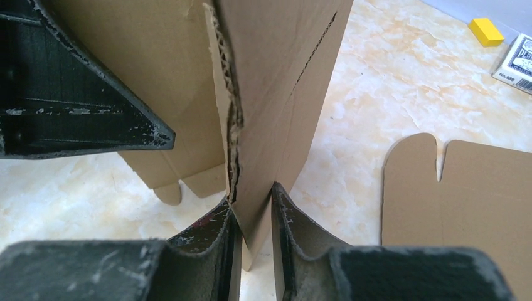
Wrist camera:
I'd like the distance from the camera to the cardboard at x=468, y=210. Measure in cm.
It's about 27.4 cm away.
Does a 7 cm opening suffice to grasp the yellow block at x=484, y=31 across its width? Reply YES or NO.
YES
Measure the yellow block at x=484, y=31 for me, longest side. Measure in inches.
Roughly 2.1 in at its longest.
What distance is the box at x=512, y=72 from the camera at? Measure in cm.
I'd say 35.3 cm.
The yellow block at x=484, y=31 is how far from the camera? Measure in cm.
Looks like 40.0 cm.
